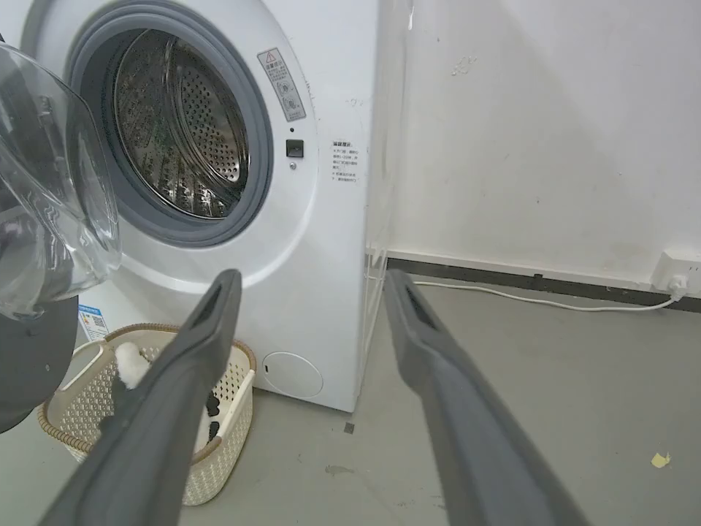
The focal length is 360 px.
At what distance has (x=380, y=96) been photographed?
16.20 inches

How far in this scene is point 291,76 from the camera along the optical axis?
398mm

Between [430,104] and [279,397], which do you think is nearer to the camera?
[279,397]

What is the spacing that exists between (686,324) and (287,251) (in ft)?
3.321

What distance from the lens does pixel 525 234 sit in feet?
3.187

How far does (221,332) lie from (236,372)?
573mm

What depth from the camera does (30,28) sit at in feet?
1.386

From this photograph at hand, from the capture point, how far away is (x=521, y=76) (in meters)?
0.801

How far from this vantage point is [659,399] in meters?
0.746

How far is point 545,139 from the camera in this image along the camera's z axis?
0.856m

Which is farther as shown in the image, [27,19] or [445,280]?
[445,280]

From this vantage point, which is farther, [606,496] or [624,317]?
[624,317]

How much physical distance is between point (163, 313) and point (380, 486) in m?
0.471

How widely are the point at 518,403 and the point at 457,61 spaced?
0.715 metres

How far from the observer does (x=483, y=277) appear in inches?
41.38

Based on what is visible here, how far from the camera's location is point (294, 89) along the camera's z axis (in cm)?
40.6

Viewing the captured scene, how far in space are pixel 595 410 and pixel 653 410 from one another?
108 millimetres

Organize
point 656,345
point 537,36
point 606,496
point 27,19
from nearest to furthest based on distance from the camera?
point 27,19, point 606,496, point 537,36, point 656,345

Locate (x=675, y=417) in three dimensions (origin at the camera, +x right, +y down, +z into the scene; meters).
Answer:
(0.592, 0.283, 0.709)

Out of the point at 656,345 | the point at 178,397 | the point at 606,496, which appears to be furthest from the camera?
the point at 656,345

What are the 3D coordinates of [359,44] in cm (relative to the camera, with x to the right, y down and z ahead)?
(0.9, -21.7, 35.7)

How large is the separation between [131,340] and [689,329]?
1239mm

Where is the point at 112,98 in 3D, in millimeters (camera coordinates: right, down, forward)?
(-389, -272, 535)
